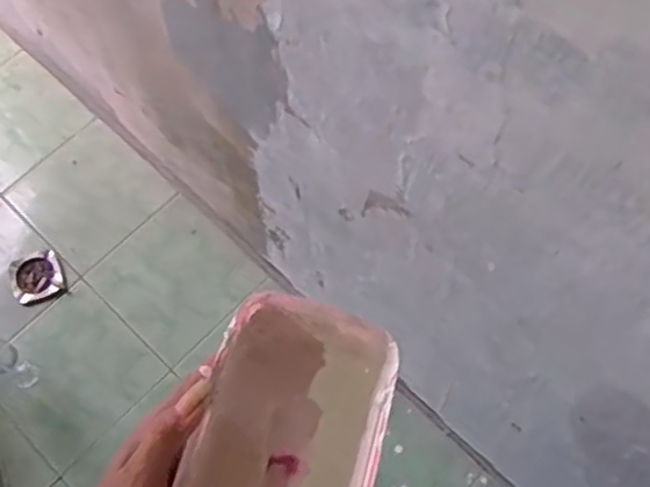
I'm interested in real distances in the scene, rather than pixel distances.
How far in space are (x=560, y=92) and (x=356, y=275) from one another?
66.5cm

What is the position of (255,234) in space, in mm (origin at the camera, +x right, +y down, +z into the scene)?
(-140, -18, 1445)

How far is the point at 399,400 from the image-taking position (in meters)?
1.48

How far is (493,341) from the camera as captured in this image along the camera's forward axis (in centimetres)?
100.4

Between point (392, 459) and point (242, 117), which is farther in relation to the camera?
point (392, 459)

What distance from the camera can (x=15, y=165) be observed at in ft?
5.53

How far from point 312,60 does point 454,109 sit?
0.675 feet

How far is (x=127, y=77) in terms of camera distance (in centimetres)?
145.8

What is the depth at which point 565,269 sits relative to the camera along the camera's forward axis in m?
0.74

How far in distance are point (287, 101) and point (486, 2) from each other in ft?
1.36

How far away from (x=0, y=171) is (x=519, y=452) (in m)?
1.32

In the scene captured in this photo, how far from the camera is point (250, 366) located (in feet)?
1.66

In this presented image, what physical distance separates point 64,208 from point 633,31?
54.82 inches

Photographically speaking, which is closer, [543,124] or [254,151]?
[543,124]

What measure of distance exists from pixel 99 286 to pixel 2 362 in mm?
262

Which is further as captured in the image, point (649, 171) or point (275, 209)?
point (275, 209)

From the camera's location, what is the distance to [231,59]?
0.99 meters

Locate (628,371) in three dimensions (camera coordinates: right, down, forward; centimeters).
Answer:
(33.1, 14.0, 80.1)

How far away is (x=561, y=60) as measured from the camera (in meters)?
0.54

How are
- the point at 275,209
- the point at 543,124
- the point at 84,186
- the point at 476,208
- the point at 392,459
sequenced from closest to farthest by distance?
the point at 543,124, the point at 476,208, the point at 275,209, the point at 392,459, the point at 84,186

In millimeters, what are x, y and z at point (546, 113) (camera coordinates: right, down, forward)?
(182, -107, 599)

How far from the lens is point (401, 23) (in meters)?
0.66

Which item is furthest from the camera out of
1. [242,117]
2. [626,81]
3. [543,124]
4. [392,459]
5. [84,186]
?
[84,186]
